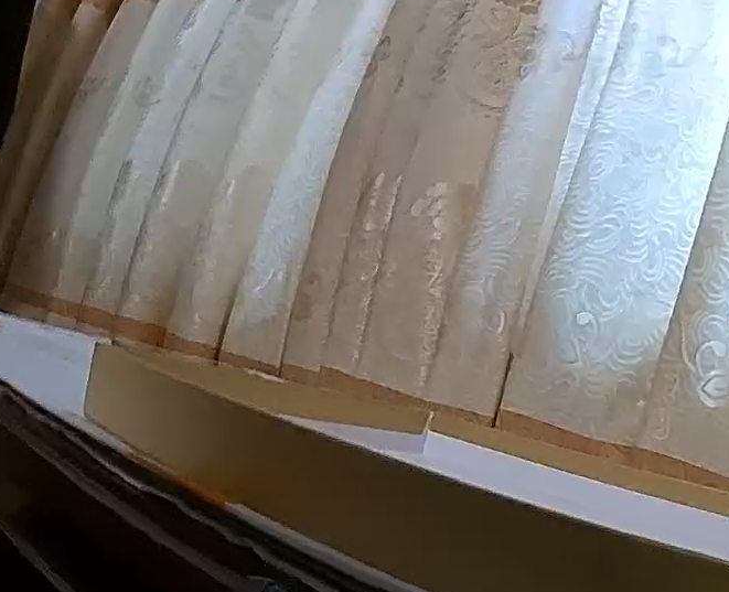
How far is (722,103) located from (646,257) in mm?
196

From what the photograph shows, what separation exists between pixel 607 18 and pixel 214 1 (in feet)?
2.459

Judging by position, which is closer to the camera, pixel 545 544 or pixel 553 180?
pixel 545 544

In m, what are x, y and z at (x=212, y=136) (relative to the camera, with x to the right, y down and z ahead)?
(-0.253, -0.253, 1.048)

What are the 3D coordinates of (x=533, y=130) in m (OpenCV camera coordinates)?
(0.187, -0.196, 0.757)

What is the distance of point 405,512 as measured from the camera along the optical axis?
0.465ft

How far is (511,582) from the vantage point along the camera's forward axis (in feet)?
0.399

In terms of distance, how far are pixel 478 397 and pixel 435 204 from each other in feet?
0.783

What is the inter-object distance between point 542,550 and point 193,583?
0.279 feet

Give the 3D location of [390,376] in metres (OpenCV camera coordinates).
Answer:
(0.032, 0.097, 0.818)

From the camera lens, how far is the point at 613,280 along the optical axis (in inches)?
26.32

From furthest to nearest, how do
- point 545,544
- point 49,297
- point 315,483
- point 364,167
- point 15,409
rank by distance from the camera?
point 49,297 > point 364,167 > point 15,409 > point 315,483 > point 545,544

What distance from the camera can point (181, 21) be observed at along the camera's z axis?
124.0 centimetres

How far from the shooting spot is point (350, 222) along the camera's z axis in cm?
88.1

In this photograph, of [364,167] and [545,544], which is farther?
[364,167]

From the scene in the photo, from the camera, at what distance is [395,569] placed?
0.139m

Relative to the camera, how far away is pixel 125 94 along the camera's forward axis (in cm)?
128.4

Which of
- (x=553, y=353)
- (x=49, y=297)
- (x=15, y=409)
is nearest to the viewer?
(x=15, y=409)

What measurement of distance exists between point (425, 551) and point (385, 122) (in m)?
0.786

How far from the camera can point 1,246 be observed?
55.69 inches

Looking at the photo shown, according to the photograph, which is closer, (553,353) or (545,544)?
(545,544)

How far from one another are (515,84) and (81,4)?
1222 mm

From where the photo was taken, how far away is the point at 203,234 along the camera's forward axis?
98.8 cm
